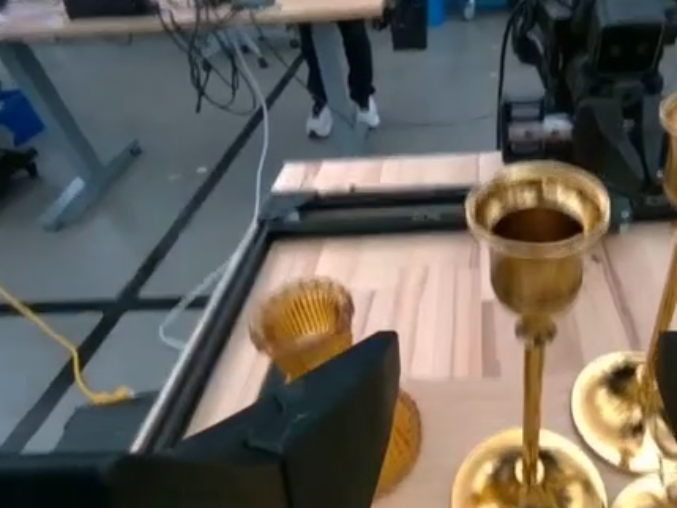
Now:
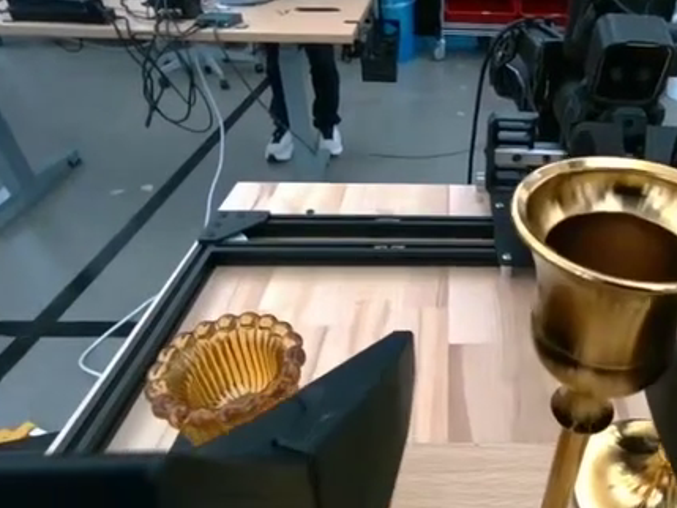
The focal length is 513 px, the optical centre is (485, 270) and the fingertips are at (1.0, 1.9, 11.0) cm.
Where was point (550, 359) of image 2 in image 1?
[504, 303]
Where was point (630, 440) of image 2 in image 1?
[614, 369]
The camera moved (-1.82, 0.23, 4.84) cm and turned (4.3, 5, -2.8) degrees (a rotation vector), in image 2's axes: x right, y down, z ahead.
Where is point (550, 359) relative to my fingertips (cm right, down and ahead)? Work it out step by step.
In image 1: (504, 303)
Lens distortion: small
Without the rotation = (504, 303) rotated by (-4.3, -5, 2.8) degrees = (457, 342)
Shift in x = 457 - 550 = -93 px
Pixels from centre = 457 - 485 = -28 px
Depth = (focal length × move right - pixels from centre × move ahead) / shift = (513 × (-1.82) - (-28) × 4.84) / (-93) = (-933.66 - (-135.52)) / (-93) = -798.14 / (-93) = 8.6 cm
Right of the camera = (x - centre x) × depth / focal length = (550 - 485) × 8.6 / 513 = 1.1 cm
Down from the camera = (y - centre y) × depth / focal length = (359 - 270) × 8.6 / 513 = 1.5 cm
Offset = (right, down, depth) - fingertips = (1.1, 1.5, 8.6) - (1.0, 1.9, 11.0) = (0.1, -0.4, -2.4) cm
Would closing now pinch that exact spot? maybe
